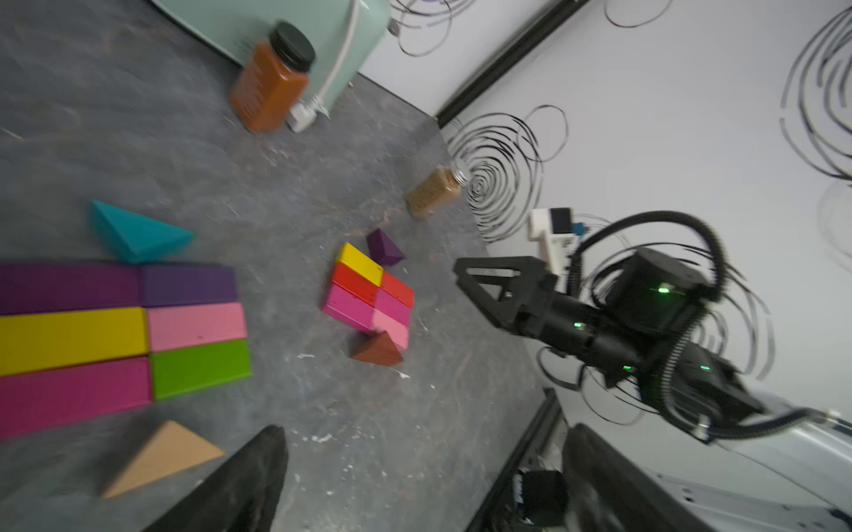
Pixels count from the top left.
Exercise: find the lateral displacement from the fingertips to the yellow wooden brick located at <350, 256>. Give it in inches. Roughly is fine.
Looks like 3 in left.
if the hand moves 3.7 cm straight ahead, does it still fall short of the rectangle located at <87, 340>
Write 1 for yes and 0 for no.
1
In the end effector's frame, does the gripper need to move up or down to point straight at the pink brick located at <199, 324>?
Go down.
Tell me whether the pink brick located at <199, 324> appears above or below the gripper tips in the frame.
In the frame, the pink brick located at <199, 324> is above the gripper tips.
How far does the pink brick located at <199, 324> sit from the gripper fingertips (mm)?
That's about 214 mm.
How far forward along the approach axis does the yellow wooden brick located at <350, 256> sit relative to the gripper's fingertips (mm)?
273 mm from the fingertips.
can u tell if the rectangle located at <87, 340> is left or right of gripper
My answer: left.
